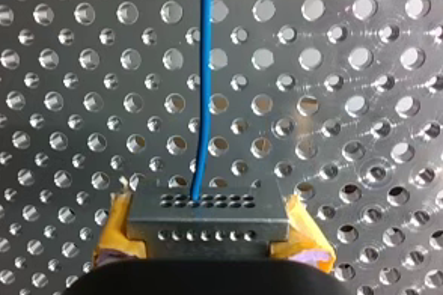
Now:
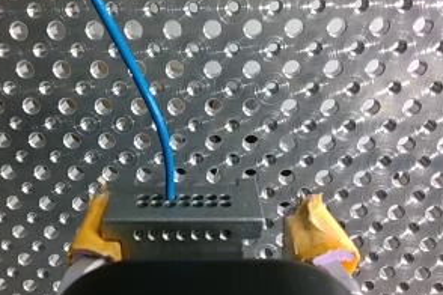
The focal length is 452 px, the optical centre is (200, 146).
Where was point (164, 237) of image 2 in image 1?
moved
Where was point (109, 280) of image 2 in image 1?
on the gripper
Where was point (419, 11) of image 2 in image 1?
out of view
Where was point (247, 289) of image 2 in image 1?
on the gripper
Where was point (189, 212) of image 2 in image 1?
moved
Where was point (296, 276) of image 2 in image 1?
on the gripper
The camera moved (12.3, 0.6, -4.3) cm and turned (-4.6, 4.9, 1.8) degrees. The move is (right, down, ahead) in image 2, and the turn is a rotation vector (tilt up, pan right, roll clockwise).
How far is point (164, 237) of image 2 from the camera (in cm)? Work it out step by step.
Same point in image 1: it moved, so can't triangulate
Depth ≈ 11.6 cm
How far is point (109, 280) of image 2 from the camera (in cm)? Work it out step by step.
Same point in image 1: it moves with the camera, so can't triangulate
Depth ≈ 8.0 cm
